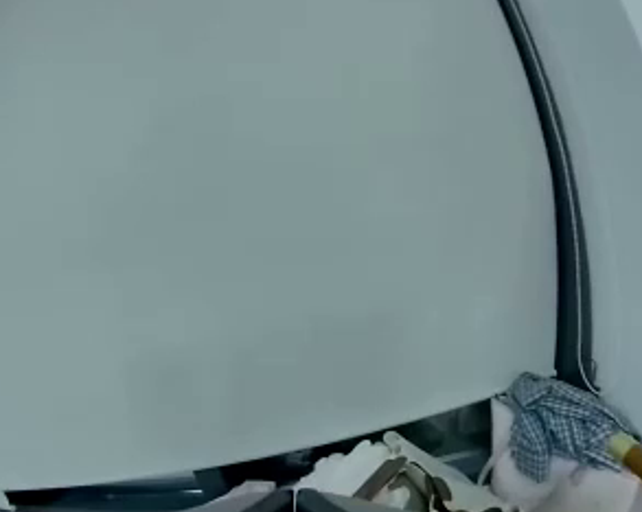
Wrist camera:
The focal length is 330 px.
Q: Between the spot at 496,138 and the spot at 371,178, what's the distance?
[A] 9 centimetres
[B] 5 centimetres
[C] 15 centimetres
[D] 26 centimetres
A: D
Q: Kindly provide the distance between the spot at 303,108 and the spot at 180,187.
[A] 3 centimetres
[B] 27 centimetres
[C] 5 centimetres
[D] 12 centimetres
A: B
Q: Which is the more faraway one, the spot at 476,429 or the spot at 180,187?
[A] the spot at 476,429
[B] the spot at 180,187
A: A
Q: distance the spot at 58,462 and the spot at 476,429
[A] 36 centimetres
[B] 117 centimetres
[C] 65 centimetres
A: B
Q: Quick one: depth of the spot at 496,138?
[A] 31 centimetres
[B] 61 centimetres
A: B
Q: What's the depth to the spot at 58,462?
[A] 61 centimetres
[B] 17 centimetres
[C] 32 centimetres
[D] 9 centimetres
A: A
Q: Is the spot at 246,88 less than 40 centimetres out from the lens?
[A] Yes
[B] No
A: B
